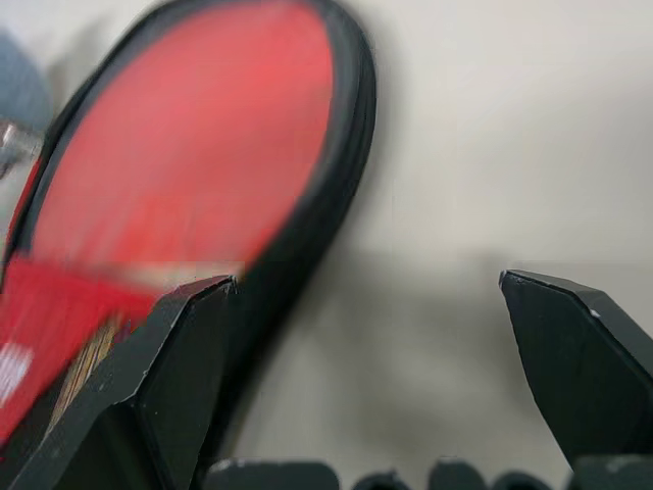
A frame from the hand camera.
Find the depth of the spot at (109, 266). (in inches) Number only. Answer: 6.5
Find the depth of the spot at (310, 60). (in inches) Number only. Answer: 6.1
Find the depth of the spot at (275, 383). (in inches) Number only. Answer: 5.1
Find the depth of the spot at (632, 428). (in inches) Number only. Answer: 2.4
